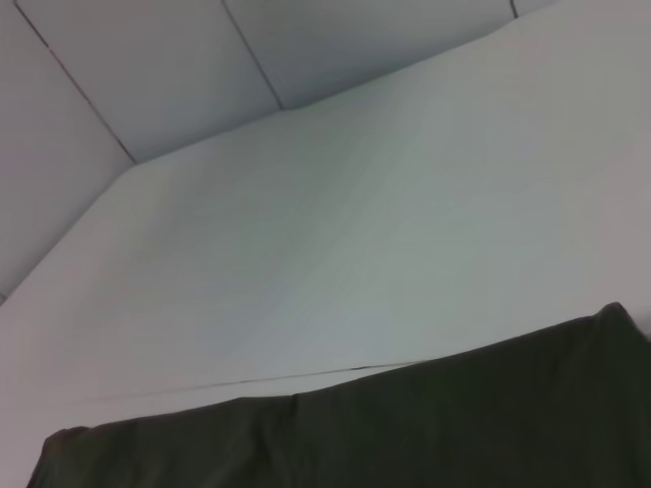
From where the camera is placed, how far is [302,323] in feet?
1.767

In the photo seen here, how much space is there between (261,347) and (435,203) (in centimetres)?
21.0

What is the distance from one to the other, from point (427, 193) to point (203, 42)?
0.563m

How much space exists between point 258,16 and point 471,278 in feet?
2.046

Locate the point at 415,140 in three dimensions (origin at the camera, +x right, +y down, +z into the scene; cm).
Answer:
(9.6, -12.1, 70.5)

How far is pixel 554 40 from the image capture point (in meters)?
0.727

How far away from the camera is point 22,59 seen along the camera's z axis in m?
1.079

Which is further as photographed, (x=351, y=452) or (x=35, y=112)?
(x=35, y=112)

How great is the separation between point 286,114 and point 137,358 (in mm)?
513

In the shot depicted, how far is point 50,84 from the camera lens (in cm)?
111.6

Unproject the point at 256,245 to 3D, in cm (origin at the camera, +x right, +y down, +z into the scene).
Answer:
(-8.5, -0.1, 69.8)

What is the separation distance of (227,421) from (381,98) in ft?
1.736

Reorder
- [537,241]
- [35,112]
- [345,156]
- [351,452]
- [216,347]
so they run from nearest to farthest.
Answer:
[351,452] < [537,241] < [216,347] < [345,156] < [35,112]

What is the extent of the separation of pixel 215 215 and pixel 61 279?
0.924 ft

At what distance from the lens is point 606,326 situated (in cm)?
37.9

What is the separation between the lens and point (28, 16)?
42.66 inches

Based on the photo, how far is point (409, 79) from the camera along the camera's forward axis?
86.1cm

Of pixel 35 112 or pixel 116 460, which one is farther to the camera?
pixel 35 112

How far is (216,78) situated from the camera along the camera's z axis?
103.1 centimetres

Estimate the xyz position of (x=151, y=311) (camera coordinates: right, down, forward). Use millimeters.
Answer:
(-205, 74, 701)

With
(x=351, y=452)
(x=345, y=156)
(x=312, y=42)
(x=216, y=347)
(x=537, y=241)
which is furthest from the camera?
(x=312, y=42)

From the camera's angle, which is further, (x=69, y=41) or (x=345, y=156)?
(x=69, y=41)

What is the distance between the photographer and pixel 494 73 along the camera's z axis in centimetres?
74.1
